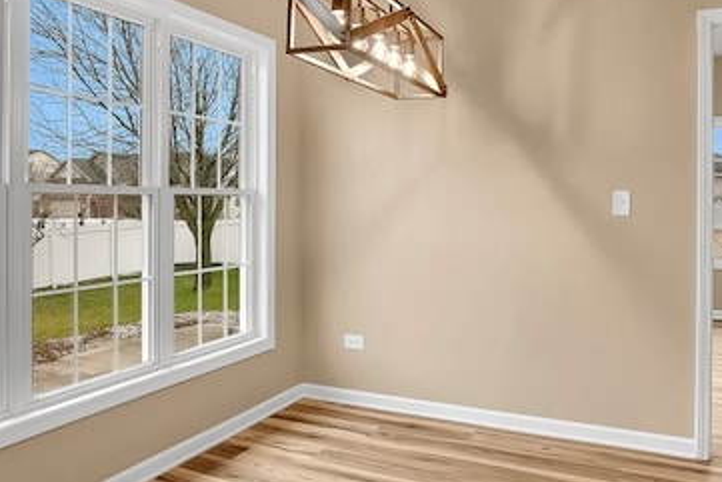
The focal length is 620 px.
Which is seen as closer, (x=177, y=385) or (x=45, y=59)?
(x=45, y=59)

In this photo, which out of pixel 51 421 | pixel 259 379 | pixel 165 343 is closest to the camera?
pixel 51 421

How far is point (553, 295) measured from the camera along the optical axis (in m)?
3.59

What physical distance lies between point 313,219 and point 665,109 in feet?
7.32

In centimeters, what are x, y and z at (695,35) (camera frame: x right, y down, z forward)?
(174, -108, 322)

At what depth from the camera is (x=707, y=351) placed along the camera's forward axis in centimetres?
328

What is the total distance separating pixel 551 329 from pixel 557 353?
14 centimetres

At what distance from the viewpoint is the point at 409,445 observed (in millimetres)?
3483

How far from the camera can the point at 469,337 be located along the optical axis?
3825 mm

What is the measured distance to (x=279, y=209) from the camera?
4.03 m

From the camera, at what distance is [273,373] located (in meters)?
4.02

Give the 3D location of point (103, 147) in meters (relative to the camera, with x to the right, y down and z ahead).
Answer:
(-1.19, -0.44, 2.83)

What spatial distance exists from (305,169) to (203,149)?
2.94 feet

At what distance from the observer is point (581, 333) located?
3540mm

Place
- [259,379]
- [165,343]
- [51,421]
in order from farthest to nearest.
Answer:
[259,379] > [165,343] > [51,421]

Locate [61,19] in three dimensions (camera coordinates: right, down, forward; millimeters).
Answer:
(-1302, -964, 2622)

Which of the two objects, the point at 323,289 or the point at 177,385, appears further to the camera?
the point at 323,289

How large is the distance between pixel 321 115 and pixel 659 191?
6.97 ft

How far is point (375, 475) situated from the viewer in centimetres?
310

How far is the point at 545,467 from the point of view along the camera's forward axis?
10.6ft

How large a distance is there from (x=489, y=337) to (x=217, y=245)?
1.71 meters

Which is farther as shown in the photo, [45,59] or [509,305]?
[509,305]

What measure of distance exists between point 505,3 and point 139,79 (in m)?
2.12
